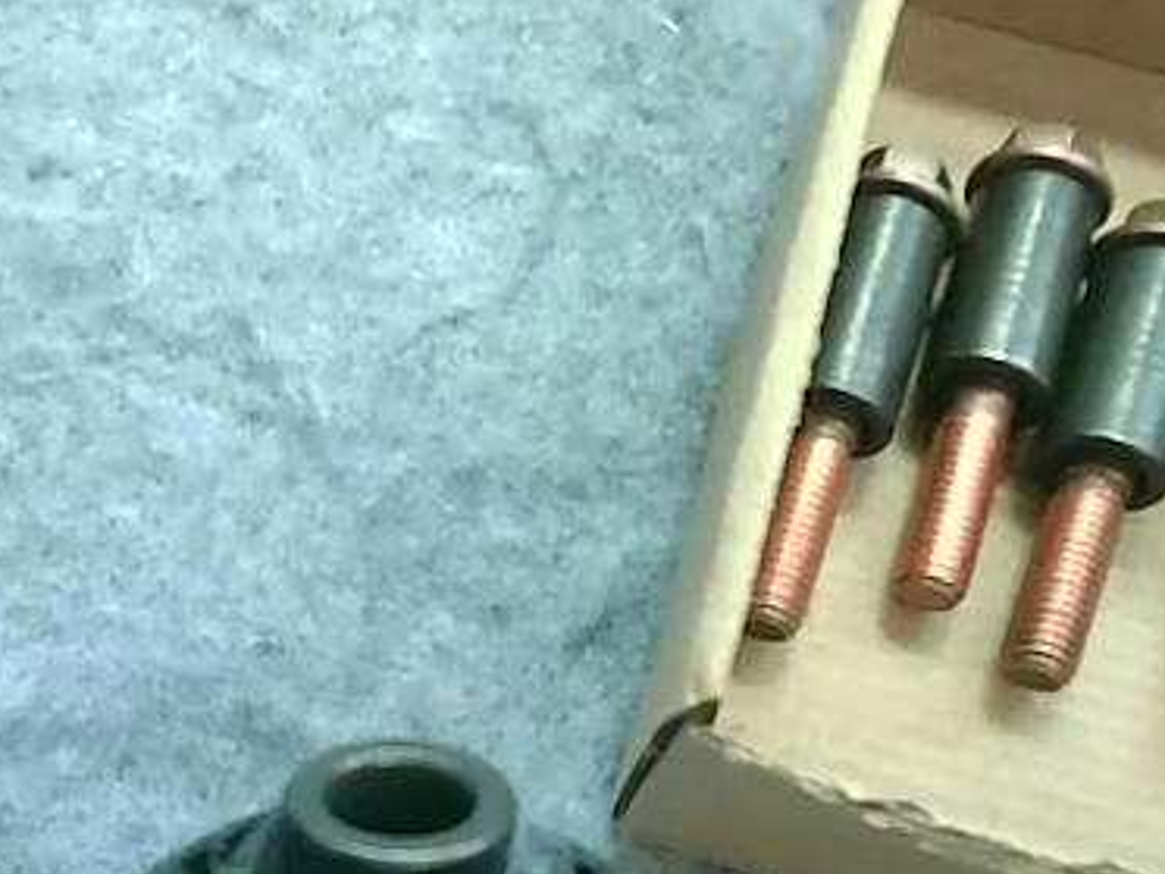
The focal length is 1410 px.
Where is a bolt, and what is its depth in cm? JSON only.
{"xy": [1041, 195], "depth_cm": 19.9}
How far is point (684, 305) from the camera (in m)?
0.212
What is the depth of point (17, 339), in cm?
20.3
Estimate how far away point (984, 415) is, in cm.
19.0
